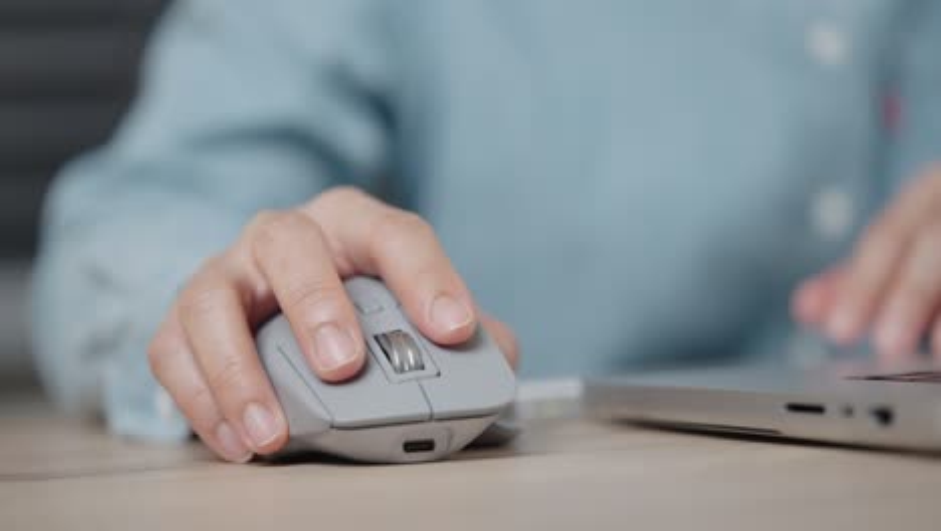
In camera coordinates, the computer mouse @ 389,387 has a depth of 697 mm.
